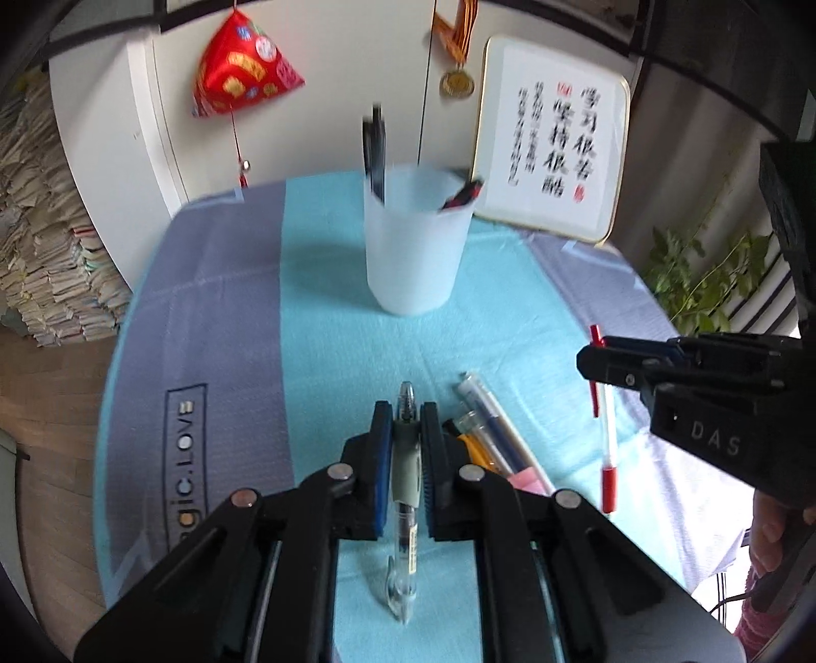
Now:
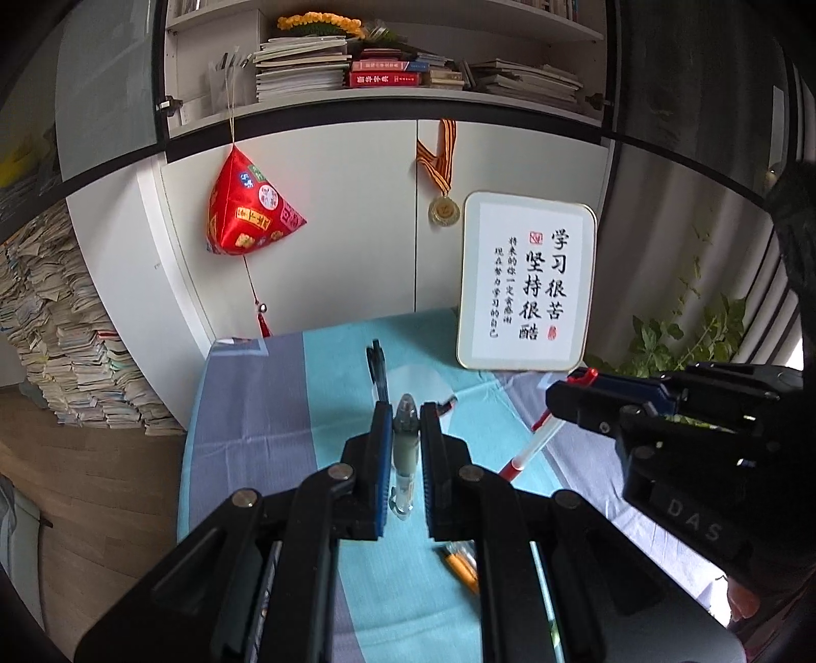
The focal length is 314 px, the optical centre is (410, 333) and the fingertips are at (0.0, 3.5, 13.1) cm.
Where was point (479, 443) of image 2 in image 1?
[498, 297]
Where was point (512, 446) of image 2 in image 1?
[537, 304]
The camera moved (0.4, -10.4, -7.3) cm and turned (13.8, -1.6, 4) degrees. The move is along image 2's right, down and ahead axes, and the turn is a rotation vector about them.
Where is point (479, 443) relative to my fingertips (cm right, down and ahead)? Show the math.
Same point in image 1: (498, 297)
Lens distortion: too large to triangulate
Estimated depth ≈ 34.4 cm
Right of the camera ≈ 8.1 cm
Down from the camera ≈ 12.9 cm
Offset = (right, down, depth) - fingertips = (8.1, 12.9, 34.4) - (0.0, 3.5, 13.1) = (8.1, 9.4, 21.3) cm
Between the fingers? no
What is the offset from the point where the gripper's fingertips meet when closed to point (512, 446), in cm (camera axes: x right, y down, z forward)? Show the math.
Same point in image 1: (537, 304)
Lens distortion: too large to triangulate
Estimated depth ≈ 33.9 cm
Right of the camera ≈ 12.0 cm
Down from the camera ≈ 13.4 cm
Offset = (right, down, depth) - fingertips = (12.0, 13.4, 33.9) - (0.0, 3.5, 13.1) = (12.0, 9.9, 20.8) cm
Between the fingers? no
